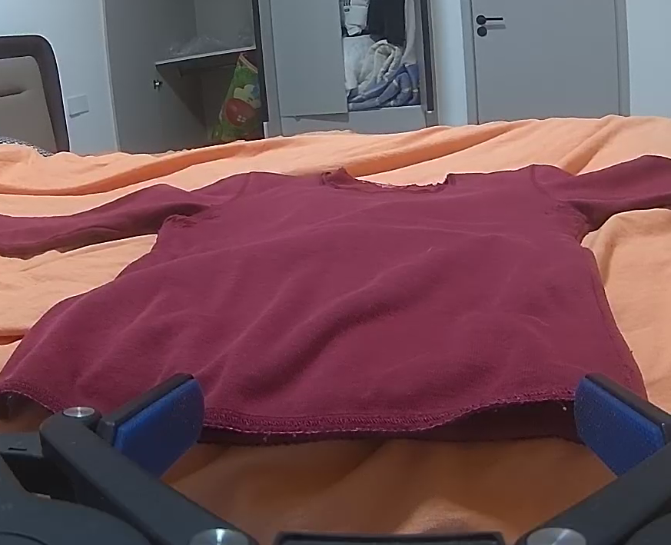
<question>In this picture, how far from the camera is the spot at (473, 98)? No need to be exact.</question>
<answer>It's about 296 cm away.</answer>
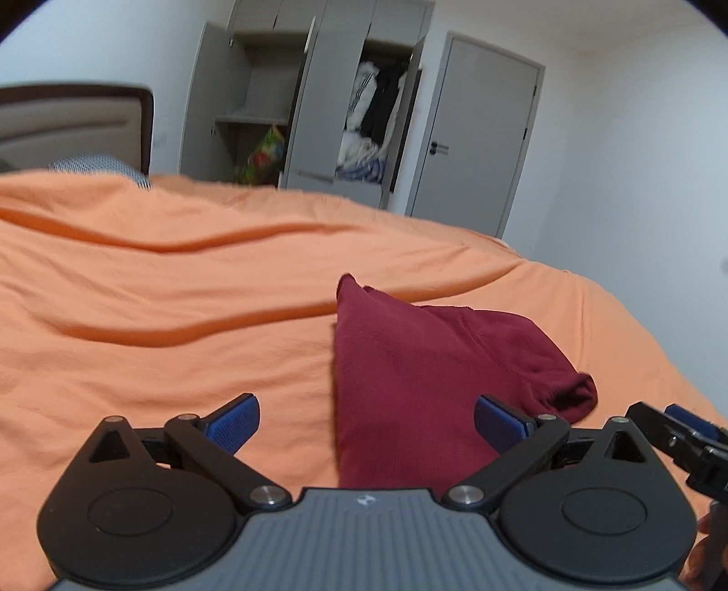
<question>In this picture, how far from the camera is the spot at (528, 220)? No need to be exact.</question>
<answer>It's about 273 cm away.</answer>
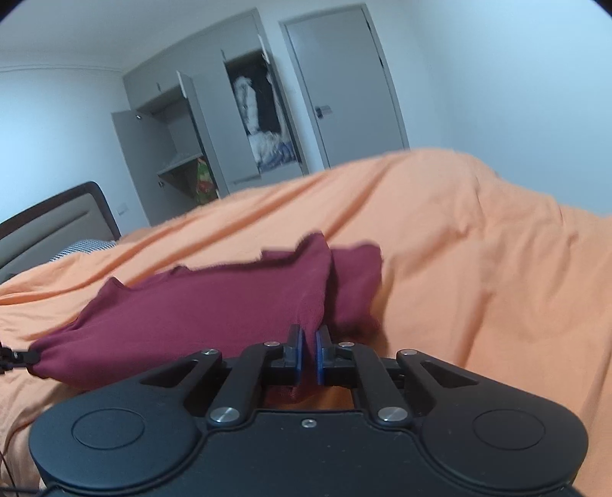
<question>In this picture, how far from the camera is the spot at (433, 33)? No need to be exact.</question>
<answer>It's about 167 cm away.</answer>
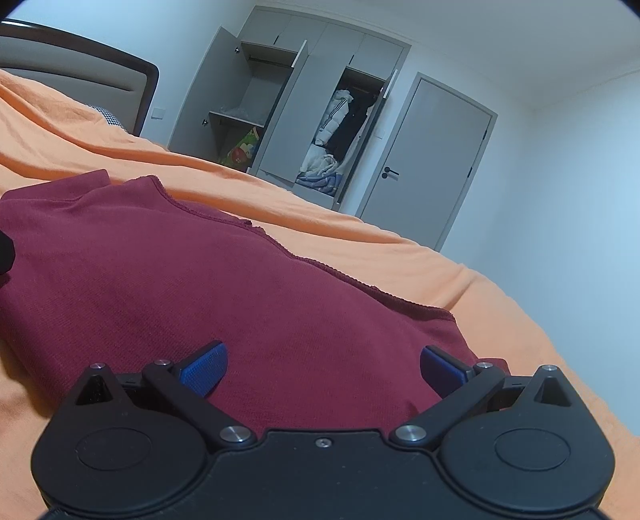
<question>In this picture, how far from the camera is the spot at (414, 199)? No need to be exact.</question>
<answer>It's about 272 cm away.</answer>
